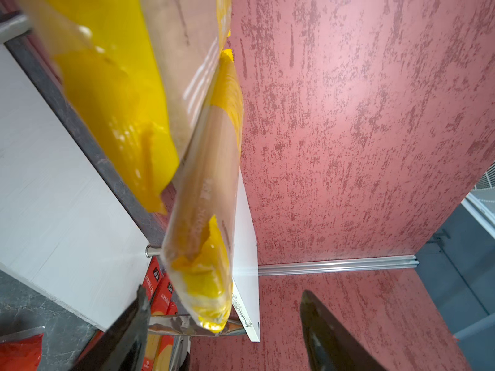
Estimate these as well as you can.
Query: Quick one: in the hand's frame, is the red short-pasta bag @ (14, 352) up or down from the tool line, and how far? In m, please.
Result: The up/down move of the end effector in its own frame that lines it up with the red short-pasta bag @ (14, 352) is 0.216 m down.
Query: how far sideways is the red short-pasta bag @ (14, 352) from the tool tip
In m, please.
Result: 0.273 m to the left or so.
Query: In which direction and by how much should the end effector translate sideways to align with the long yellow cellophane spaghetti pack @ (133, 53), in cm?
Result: For the long yellow cellophane spaghetti pack @ (133, 53): 2.3 cm to the left.
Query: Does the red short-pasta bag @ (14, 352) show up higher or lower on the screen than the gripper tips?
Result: The red short-pasta bag @ (14, 352) is lower in the frame.
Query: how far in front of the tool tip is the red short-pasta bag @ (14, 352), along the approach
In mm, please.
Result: The red short-pasta bag @ (14, 352): 93 mm.
